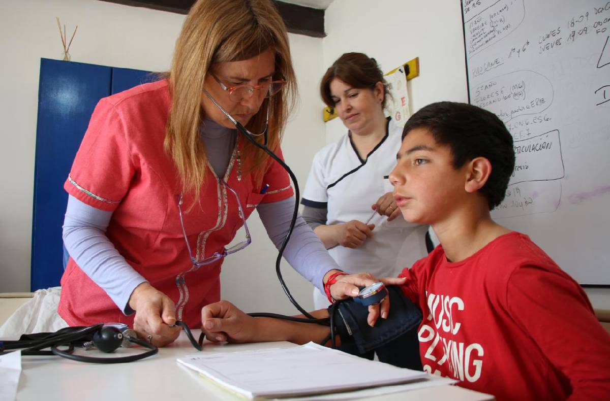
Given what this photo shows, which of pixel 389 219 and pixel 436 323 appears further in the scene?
pixel 389 219

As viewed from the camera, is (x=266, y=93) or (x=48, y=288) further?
(x=48, y=288)

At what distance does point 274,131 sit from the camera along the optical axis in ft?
3.61

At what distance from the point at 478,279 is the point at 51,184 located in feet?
7.39

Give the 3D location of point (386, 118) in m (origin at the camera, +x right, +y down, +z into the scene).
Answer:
(0.30, -0.31, 1.76)

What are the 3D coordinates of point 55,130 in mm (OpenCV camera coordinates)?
(-1292, -362, 2424)

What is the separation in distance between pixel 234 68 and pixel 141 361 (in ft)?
1.81

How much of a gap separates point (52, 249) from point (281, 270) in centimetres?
142

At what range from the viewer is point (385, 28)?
102 inches

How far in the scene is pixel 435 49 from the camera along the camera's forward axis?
7.14 ft

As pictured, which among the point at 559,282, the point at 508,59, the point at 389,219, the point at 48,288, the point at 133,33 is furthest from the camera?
the point at 133,33

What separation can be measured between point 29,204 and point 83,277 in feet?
6.78

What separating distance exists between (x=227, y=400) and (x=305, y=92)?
10.3ft

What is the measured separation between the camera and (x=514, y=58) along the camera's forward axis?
174 cm

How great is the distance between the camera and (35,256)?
232 centimetres

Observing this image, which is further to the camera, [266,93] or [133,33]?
[133,33]

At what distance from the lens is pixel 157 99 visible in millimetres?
961

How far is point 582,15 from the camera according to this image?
1475mm

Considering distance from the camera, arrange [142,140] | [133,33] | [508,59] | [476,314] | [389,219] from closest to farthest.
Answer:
1. [476,314]
2. [142,140]
3. [389,219]
4. [508,59]
5. [133,33]

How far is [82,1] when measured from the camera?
9.32 feet

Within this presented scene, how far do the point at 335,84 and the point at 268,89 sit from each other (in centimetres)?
73

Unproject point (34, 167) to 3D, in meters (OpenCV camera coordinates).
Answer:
(-1.53, -0.19, 2.64)

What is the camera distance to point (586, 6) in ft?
4.81
